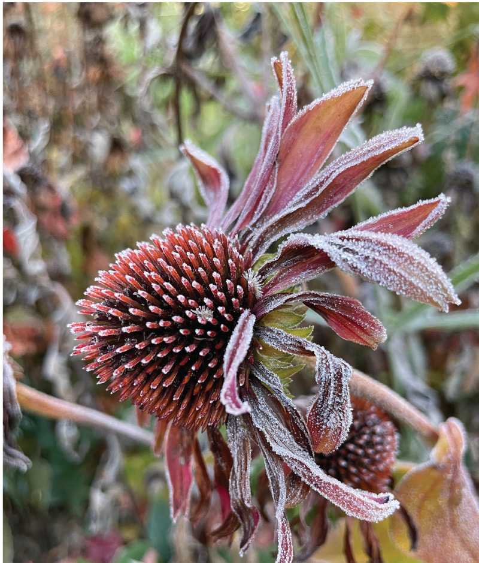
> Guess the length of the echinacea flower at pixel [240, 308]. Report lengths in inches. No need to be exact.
3 inches
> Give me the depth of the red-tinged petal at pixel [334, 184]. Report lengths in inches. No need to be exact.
5 inches
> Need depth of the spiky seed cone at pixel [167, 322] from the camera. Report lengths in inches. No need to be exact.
5 inches
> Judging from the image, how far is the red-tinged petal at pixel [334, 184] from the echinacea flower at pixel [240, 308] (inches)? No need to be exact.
1 inch
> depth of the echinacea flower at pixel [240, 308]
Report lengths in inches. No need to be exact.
5 inches
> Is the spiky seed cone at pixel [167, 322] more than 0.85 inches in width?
yes
